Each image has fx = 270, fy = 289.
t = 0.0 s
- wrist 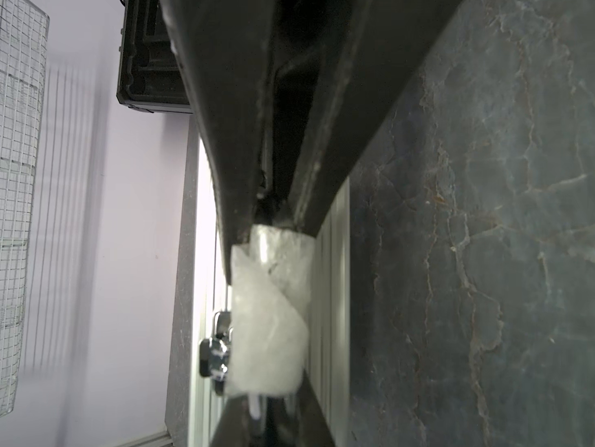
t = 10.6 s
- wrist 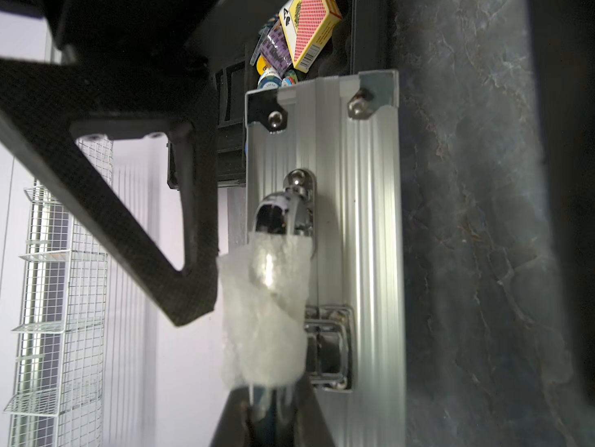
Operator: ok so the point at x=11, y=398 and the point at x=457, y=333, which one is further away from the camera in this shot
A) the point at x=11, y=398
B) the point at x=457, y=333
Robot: A
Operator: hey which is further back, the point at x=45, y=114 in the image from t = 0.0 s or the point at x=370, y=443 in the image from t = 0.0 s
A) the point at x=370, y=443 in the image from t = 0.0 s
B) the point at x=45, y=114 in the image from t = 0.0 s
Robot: B
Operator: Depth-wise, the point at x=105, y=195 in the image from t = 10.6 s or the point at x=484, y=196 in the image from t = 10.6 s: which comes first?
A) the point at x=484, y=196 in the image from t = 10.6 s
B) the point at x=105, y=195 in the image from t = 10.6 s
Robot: B
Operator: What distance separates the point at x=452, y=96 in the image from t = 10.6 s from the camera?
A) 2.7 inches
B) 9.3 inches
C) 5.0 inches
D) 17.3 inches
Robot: B
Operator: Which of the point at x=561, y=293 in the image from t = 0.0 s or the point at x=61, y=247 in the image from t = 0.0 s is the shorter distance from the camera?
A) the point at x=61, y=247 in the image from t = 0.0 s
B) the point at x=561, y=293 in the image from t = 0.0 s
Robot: B
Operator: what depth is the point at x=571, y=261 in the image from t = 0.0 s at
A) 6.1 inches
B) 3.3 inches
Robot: A
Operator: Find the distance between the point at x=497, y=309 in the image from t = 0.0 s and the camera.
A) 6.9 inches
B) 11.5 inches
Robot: A
